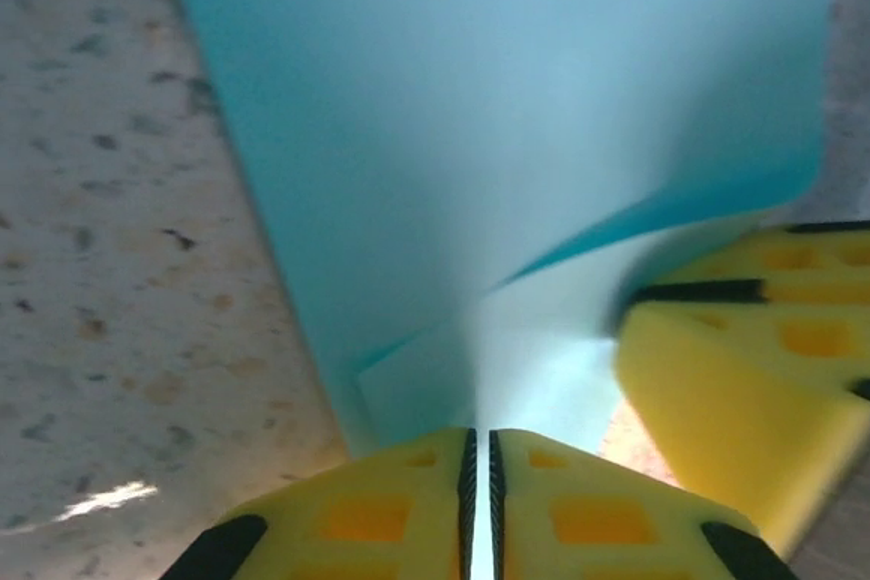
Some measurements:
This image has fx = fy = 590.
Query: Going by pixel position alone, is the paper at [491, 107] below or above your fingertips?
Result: In the photo, the paper at [491, 107] is above the fingertips.
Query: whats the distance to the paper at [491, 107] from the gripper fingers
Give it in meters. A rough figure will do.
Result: 0.05 meters from the fingertips.
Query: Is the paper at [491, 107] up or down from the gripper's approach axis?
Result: Go up.
